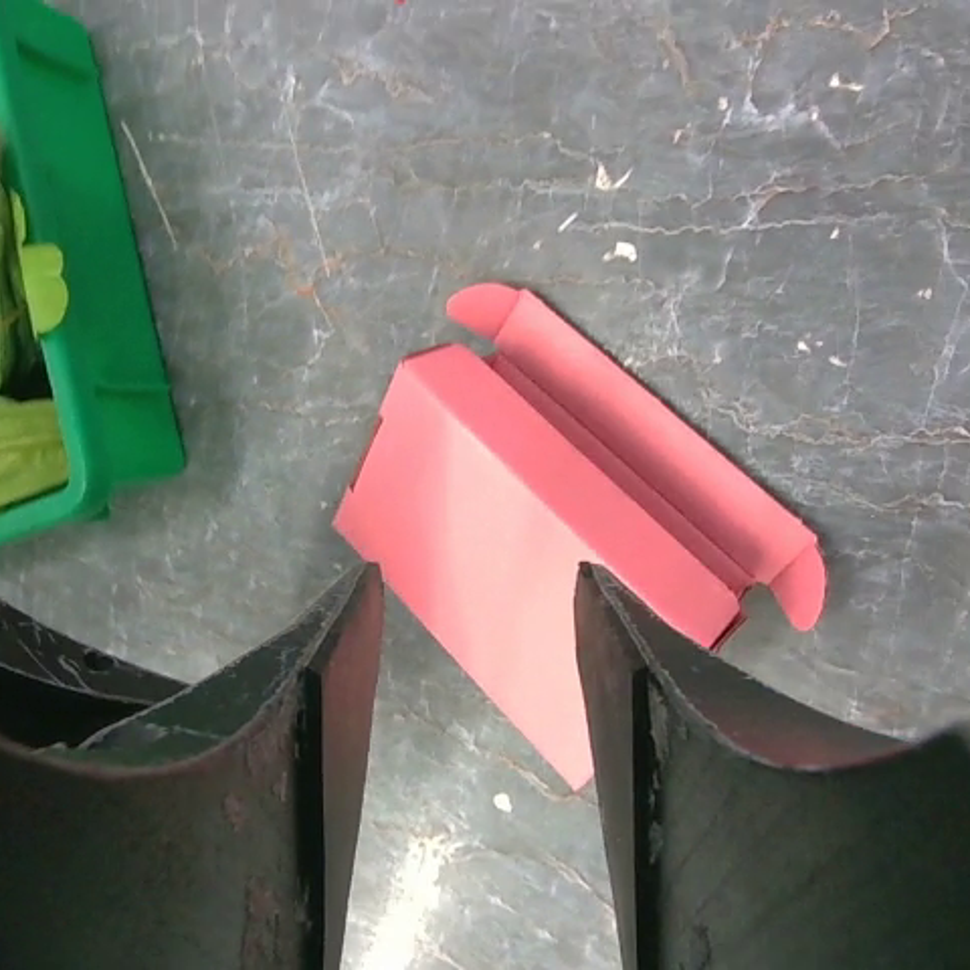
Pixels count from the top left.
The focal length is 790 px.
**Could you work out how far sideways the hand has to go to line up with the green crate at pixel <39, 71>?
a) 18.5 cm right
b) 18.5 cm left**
b

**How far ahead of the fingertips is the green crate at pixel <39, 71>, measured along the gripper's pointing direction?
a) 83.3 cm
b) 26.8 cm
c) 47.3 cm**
b

